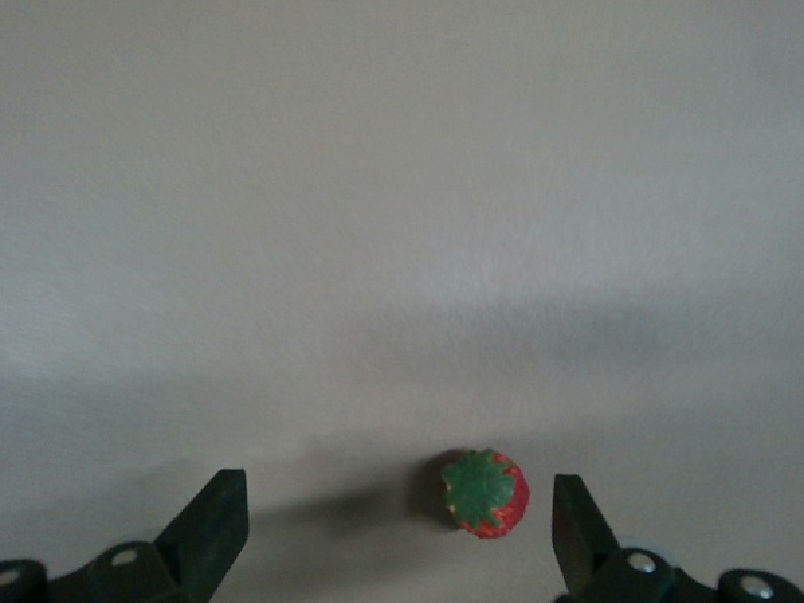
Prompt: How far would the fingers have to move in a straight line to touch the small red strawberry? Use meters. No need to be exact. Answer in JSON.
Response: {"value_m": 0.03}

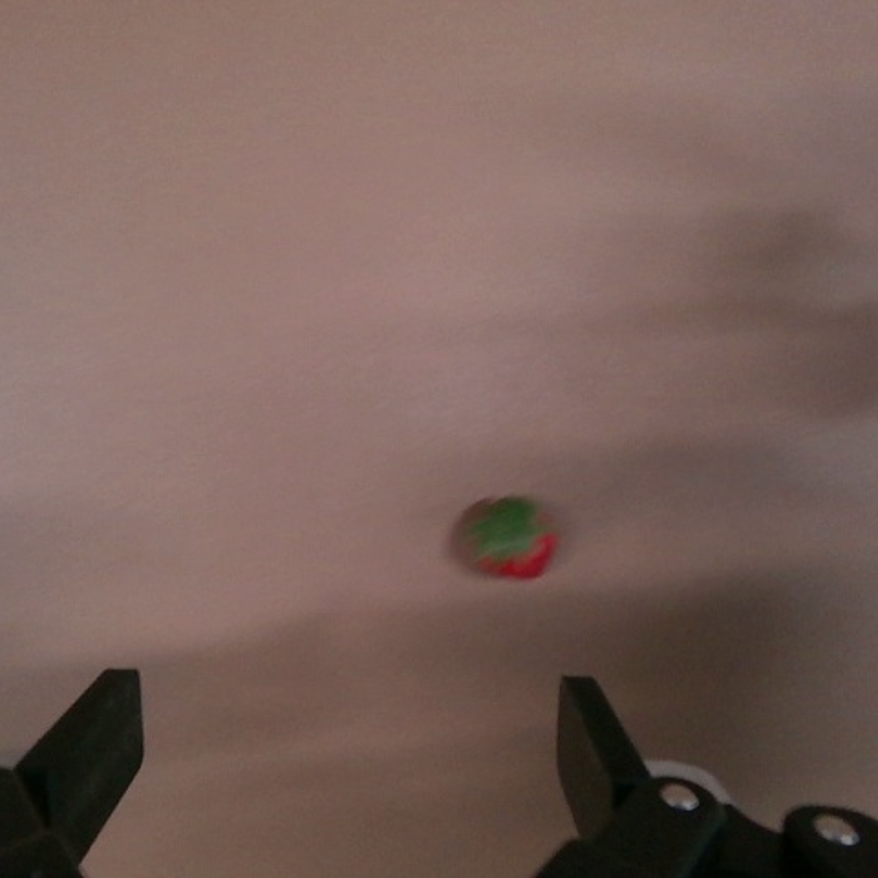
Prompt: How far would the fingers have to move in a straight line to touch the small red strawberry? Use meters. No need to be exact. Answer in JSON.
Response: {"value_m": 0.12}

